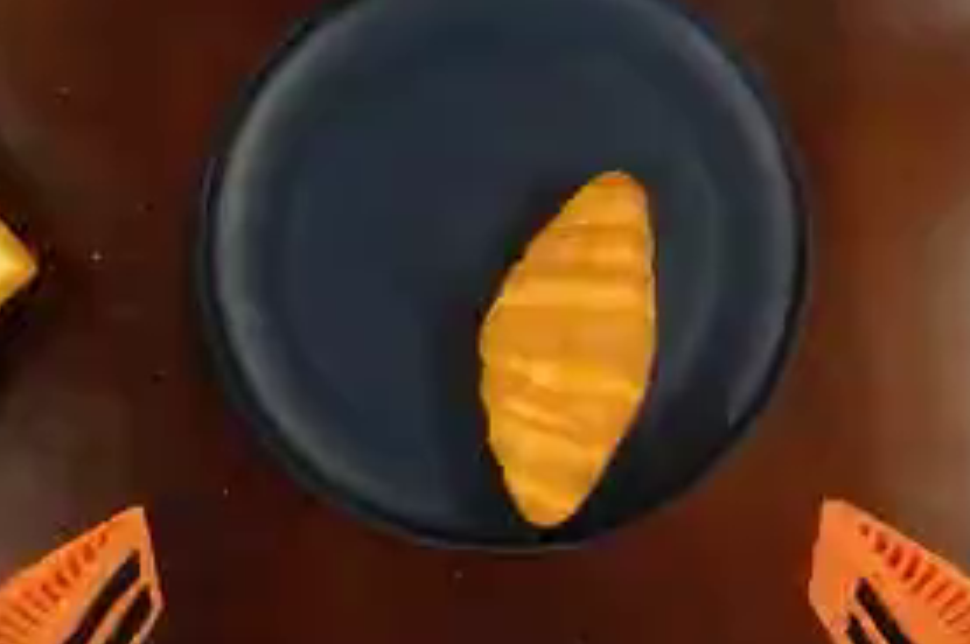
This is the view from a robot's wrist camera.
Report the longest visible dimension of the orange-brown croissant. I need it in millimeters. 129 millimeters
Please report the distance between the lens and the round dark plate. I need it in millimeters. 366 millimeters
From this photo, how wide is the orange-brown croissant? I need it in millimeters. 69 millimeters
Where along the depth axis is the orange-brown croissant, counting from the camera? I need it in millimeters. 320 millimeters
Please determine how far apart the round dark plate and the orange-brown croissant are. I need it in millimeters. 127 millimeters
